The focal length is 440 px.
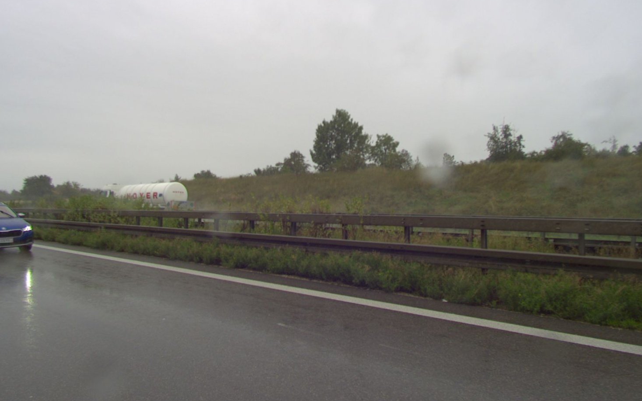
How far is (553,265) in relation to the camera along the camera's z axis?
234 inches

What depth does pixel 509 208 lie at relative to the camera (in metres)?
29.6

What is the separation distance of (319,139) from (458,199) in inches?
1330

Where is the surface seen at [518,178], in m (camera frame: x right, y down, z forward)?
(15.07, -1.65, 33.96)

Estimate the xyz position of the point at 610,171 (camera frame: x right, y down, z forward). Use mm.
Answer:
(19644, -1926, 30562)

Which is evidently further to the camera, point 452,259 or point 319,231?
point 319,231

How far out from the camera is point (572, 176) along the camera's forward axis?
3181 centimetres

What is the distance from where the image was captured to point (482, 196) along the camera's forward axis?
33014 mm

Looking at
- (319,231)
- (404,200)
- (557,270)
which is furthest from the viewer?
(404,200)

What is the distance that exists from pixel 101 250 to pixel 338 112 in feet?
185

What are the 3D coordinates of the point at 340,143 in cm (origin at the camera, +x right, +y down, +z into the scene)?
(276, -790, 6232)

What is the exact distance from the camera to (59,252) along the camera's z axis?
12.9 m

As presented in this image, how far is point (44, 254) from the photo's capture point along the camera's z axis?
491 inches

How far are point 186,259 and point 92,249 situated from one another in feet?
15.9

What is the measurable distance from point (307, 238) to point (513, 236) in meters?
4.51

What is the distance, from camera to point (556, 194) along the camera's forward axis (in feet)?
98.3

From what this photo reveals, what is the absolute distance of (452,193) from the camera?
35098 millimetres

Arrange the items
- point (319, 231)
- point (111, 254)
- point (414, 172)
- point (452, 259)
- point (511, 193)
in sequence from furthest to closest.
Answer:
point (414, 172)
point (511, 193)
point (111, 254)
point (319, 231)
point (452, 259)

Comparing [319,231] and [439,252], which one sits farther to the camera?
[319,231]

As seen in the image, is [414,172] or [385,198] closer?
[385,198]

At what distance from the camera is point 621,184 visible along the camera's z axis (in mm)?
28544

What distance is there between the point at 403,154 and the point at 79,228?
1373 inches

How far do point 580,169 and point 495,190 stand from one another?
6030 millimetres
